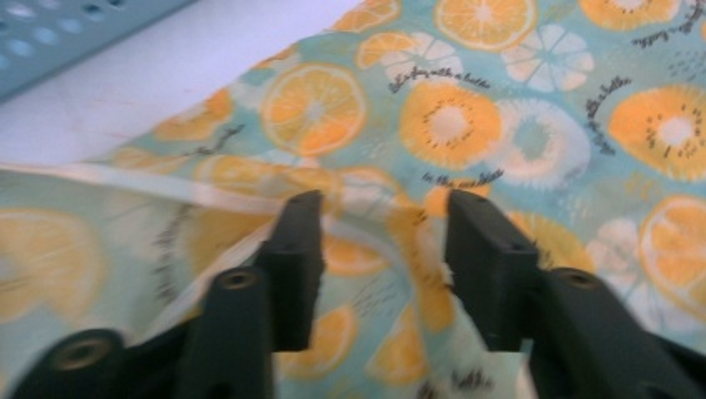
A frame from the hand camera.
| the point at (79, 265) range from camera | 5.9 inches |
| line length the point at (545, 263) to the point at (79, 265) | 7.4 inches |
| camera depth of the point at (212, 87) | 8.1 inches |
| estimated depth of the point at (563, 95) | 6.7 inches |
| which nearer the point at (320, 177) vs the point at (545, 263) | the point at (545, 263) |
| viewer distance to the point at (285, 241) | 3.1 inches |
